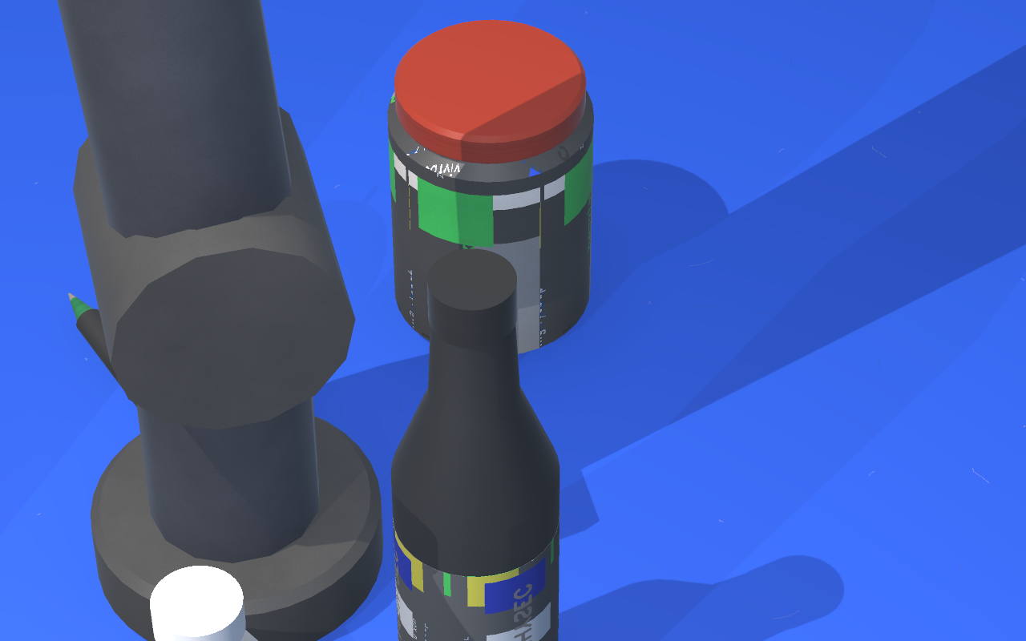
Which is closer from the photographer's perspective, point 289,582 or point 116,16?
point 116,16

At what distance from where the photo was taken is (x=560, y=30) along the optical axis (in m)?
1.468

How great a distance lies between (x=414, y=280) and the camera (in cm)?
128.7

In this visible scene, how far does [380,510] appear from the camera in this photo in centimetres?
120.1

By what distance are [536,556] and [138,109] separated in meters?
0.212

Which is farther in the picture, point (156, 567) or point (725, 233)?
point (725, 233)

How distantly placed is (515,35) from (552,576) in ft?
0.900

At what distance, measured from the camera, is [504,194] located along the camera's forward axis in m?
1.233

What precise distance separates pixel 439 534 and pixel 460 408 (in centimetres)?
5.3

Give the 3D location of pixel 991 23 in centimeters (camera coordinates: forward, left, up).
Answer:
(147.1, -23.3, 14.5)

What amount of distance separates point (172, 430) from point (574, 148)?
21.9 centimetres

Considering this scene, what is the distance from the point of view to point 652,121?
1.419 metres

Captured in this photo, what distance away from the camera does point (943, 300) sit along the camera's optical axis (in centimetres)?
133.1

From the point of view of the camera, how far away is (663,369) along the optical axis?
1300mm

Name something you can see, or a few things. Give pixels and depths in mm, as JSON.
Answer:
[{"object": "jar", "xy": [494, 168], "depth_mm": 1228}]

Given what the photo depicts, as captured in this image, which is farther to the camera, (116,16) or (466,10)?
(466,10)

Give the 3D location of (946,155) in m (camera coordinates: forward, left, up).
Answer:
(1.400, -0.201, 0.076)

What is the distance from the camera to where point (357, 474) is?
120.8 cm
